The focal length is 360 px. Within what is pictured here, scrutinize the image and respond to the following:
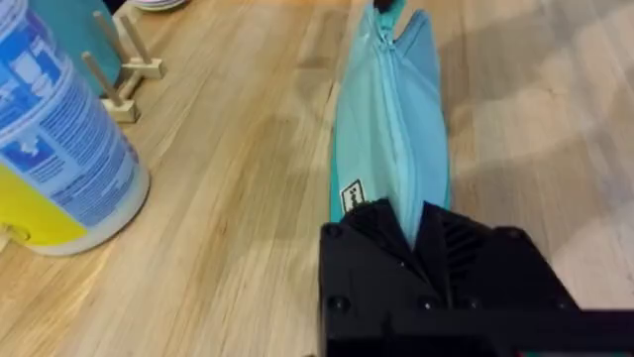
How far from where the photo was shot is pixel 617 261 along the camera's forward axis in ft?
0.808

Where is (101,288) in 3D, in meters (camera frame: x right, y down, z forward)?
(-0.154, 0.076, 0.261)

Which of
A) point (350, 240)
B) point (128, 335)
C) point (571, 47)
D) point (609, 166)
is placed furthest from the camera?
point (571, 47)

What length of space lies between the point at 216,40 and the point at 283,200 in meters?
0.250

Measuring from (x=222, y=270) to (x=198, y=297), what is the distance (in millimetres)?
24

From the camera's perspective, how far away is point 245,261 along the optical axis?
265mm

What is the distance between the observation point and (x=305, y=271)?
0.258 meters

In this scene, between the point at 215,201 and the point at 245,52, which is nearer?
the point at 215,201

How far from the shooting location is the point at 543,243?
0.258 m

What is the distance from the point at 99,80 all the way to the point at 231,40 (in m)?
0.159

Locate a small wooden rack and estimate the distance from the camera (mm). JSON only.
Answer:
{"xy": [122, 111], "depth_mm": 347}

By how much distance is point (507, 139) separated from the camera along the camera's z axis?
0.315m

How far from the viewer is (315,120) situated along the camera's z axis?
0.344 metres

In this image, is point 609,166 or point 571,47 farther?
point 571,47

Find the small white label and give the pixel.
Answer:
[352, 198]

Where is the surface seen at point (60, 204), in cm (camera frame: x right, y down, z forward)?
(-16.5, 1.5, 23.5)

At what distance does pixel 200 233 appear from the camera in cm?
28.2

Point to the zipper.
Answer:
[392, 118]

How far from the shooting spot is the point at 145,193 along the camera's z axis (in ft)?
0.981

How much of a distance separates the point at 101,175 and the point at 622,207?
379 mm
